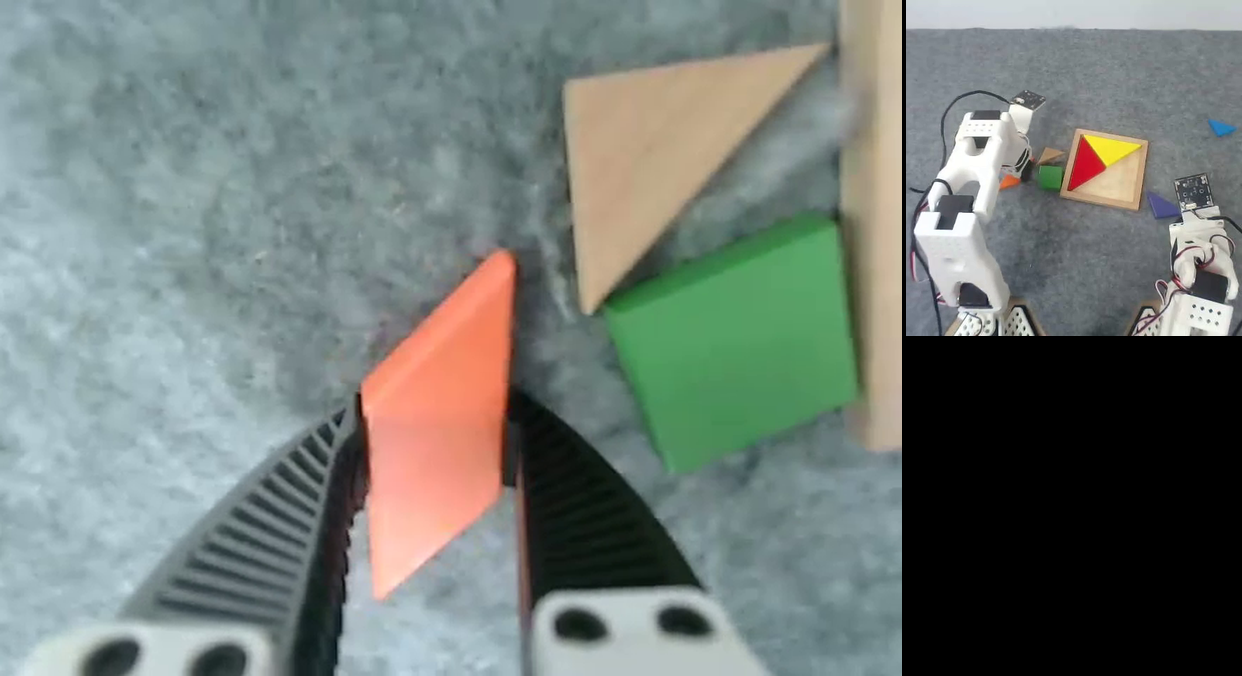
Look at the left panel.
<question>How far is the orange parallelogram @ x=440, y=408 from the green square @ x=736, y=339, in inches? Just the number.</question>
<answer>1.9</answer>
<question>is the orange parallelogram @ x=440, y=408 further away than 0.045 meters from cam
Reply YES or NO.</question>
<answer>YES</answer>
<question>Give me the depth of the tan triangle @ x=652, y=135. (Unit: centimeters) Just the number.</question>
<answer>9.0</answer>
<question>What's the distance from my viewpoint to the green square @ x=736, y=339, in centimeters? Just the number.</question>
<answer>10.4</answer>
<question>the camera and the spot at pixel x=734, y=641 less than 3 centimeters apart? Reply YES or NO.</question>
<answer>NO</answer>
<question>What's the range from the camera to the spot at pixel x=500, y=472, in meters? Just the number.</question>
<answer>0.115</answer>
